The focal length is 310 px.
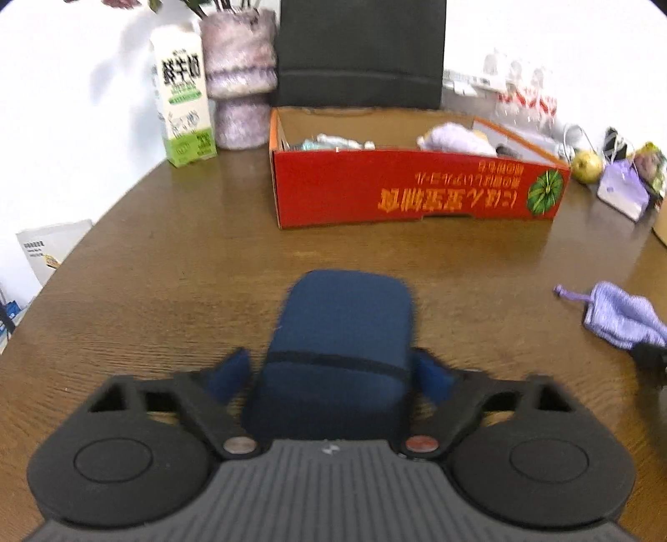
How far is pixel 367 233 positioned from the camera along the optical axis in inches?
10.31

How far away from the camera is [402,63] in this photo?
38.1cm

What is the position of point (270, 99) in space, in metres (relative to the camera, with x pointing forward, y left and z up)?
(0.439, 0.099, 0.289)

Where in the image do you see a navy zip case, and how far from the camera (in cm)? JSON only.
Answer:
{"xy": [346, 325], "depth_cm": 14.5}

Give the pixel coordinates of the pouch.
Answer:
(621, 316)

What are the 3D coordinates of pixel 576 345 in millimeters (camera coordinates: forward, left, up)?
(163, -170, -47)

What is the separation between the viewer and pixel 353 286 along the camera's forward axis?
0.17m

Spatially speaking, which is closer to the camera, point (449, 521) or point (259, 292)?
point (449, 521)

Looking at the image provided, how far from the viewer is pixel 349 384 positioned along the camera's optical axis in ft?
0.41

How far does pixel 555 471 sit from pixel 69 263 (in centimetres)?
37.3

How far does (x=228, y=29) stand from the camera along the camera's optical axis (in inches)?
12.88

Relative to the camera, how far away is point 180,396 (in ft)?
0.25

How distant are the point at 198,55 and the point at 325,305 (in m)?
0.43

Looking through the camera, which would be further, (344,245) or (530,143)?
(530,143)

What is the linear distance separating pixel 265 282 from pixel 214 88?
36.6cm

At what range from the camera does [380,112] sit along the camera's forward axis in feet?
1.35

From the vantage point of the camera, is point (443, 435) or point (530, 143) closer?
point (443, 435)

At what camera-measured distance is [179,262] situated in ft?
0.76

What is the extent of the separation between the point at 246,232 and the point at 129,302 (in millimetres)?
118
